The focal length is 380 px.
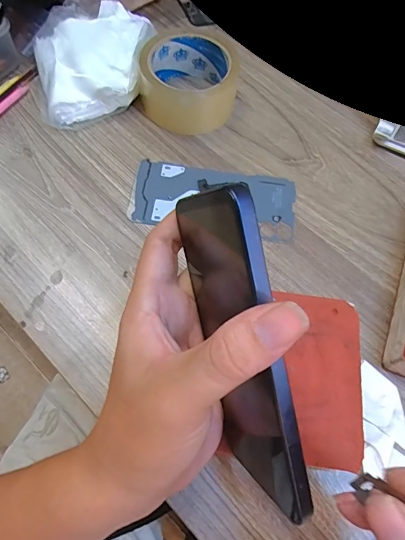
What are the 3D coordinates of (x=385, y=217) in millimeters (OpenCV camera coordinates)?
(175, -50, 367)

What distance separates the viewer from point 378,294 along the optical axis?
0.33 meters

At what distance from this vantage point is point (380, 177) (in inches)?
15.25

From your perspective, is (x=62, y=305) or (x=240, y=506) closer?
(x=240, y=506)

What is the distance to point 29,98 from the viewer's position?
40.1 cm

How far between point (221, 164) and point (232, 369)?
0.28 metres

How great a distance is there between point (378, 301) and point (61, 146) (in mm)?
330

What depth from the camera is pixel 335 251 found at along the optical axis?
35.0 centimetres

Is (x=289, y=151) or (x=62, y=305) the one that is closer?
(x=62, y=305)

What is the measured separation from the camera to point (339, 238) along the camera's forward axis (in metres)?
0.36

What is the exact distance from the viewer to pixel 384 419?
11.06 inches

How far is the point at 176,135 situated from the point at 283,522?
1.140 ft

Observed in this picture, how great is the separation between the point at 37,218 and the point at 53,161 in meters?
0.06

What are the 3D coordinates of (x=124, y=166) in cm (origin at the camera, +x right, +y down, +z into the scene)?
(-7.6, -10.1, 37.6)

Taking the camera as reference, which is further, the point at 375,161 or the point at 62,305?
the point at 375,161

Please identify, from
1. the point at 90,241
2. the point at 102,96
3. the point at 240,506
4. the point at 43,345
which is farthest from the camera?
the point at 102,96

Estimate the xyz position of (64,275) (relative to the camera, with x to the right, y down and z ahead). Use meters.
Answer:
(-0.117, 0.004, 0.325)

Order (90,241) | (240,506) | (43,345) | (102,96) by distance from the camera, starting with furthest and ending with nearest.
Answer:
(102,96), (90,241), (43,345), (240,506)

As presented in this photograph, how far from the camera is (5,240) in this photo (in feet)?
1.10

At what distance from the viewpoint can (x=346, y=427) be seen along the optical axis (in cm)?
25.3

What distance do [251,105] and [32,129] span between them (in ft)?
0.75

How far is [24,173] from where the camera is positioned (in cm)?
36.5

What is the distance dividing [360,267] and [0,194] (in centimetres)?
33.6
